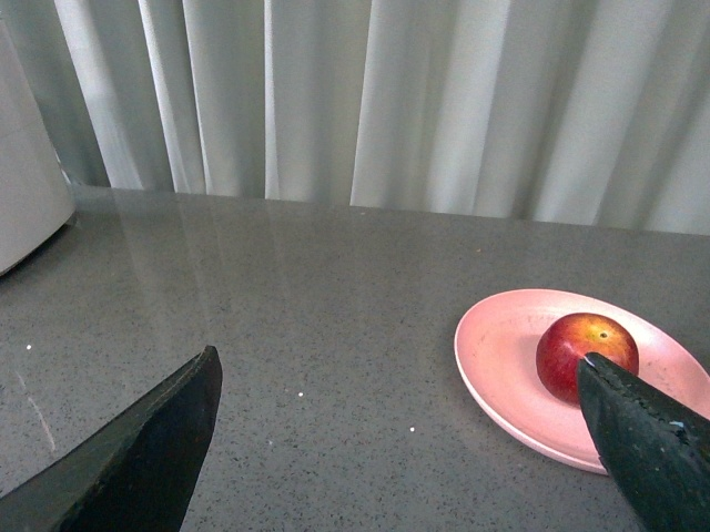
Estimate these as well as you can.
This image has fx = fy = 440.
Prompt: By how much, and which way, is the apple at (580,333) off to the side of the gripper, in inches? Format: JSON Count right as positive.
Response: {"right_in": 7.2}

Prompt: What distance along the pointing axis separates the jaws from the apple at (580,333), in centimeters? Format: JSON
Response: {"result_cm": 21.8}

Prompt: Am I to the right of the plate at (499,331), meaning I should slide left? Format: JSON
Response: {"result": false}

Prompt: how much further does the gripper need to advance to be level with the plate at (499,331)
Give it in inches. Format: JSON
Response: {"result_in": 11.8}

